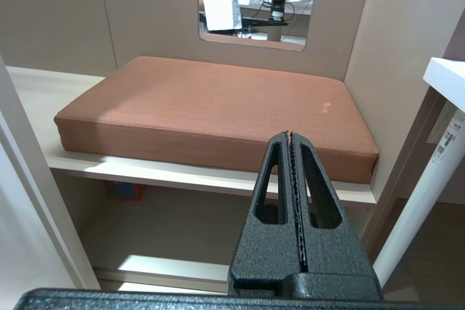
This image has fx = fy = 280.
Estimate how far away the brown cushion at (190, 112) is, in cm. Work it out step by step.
Real size ≈ 64.8 cm
Edge pixels: (75, 99), (368, 133)
Size in pixels = sqrt((368 - 75)^2 + (133 - 99)^2) = 295 px
Depth = focal length * real size / size in pixels = 280 * 64.8 / 295 = 61.5 cm
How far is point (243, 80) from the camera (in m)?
0.776
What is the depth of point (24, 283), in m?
0.602
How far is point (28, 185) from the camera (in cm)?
46.0
